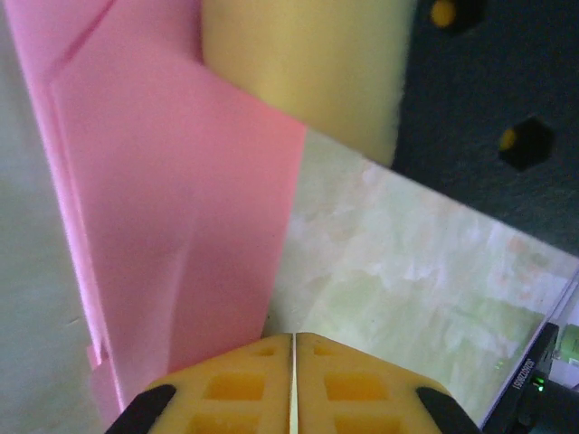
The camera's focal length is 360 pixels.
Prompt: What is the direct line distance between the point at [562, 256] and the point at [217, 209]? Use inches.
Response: 16.6

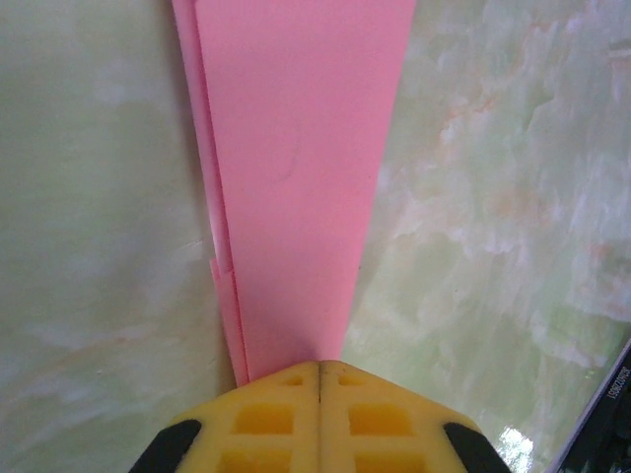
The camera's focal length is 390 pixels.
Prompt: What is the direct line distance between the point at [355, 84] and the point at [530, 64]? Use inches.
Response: 3.9

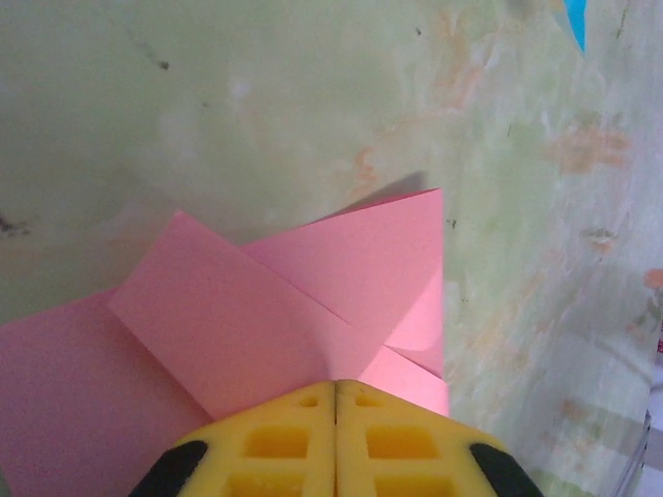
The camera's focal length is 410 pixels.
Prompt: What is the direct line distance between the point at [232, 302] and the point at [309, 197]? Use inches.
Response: 1.0

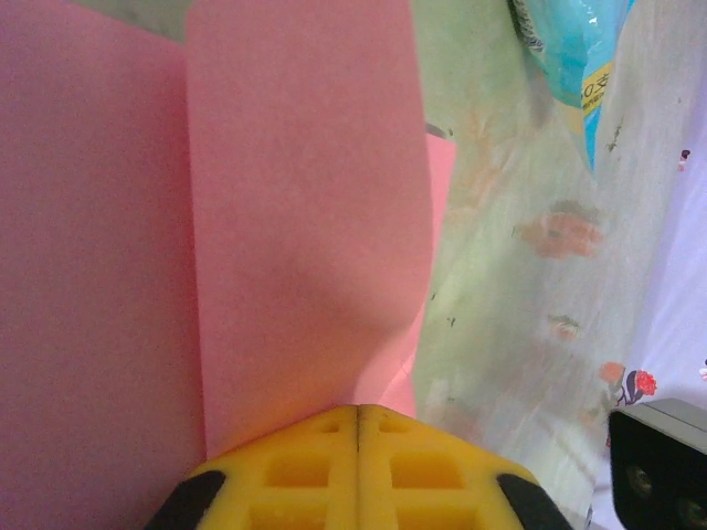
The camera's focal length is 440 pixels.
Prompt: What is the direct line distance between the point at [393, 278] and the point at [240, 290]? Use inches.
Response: 1.5

